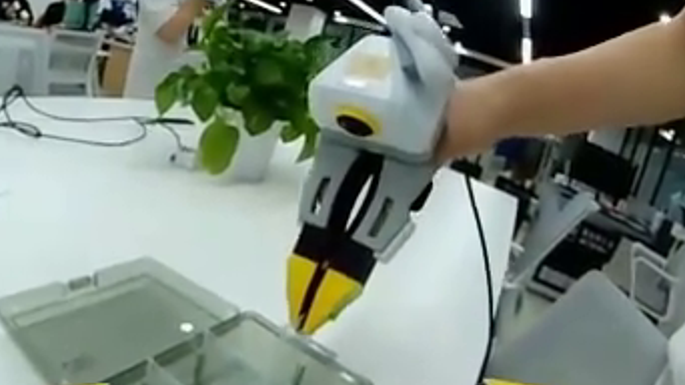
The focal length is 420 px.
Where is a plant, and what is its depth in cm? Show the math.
Location: (249, 87)
Endpoints: (219, 173), (261, 33)
Size in the image = sqrt((261 - 219)**2 + (173 - 33)**2) = 146 px
True size ~ 25.9 cm
Distance from the camera = focal length * true size / size in the image = 420 * 25.9 / 146 = 74.5 cm
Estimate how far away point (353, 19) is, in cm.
530.9
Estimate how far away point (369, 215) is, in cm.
26.0
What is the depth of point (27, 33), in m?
0.993
